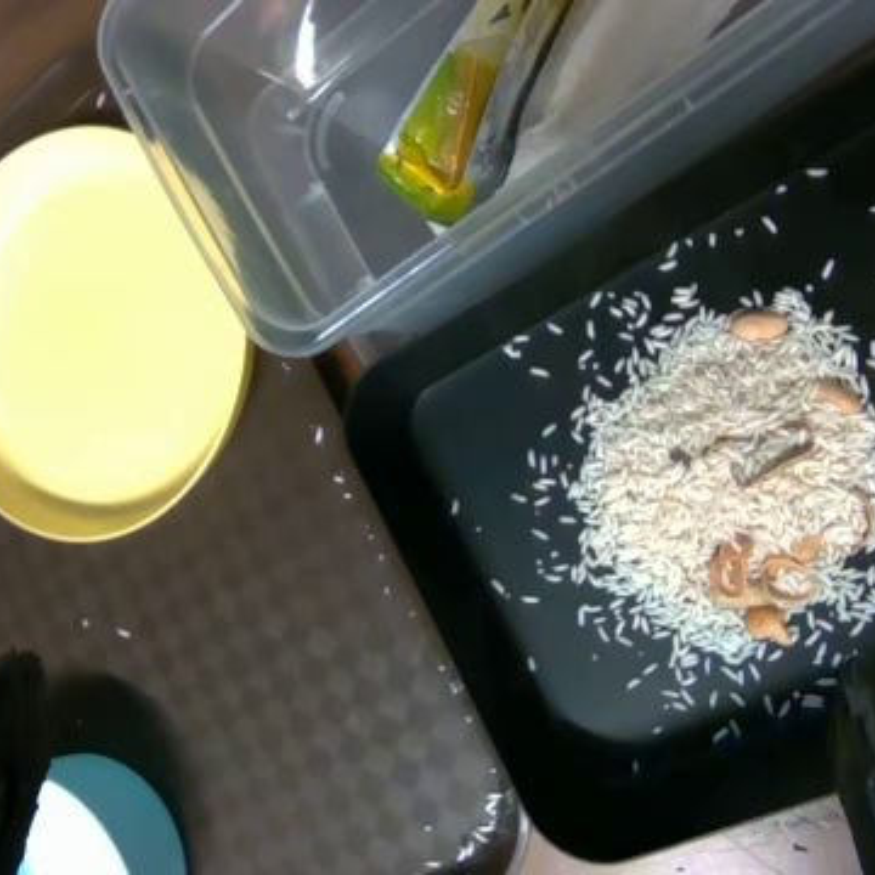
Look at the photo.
**Seen in the photo, is the yellow plate @ 88,348 positioned left or right of the black tray @ 628,788?**
left

**In the direction the gripper is pointing, would moving 2 in leave the fingertips short of the black tray @ 628,788?**
yes

**To increase the distance from the black tray @ 628,788, which vertical direction in the image should the gripper take?**
up

**To reach the yellow plate @ 88,348 in this image, which way should the black tray @ 628,788 go vertically?**
up

